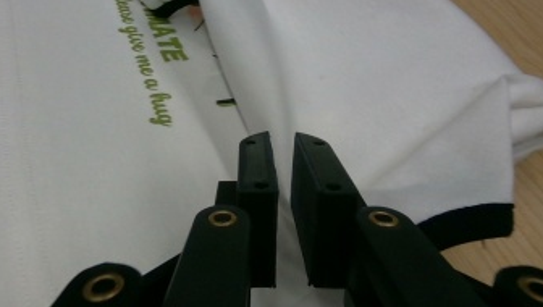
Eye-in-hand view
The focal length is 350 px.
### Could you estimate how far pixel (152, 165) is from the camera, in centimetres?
13.3 cm from the camera.

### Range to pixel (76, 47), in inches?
Somewhere near 6.2 in.

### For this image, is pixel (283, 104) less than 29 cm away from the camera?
Yes.

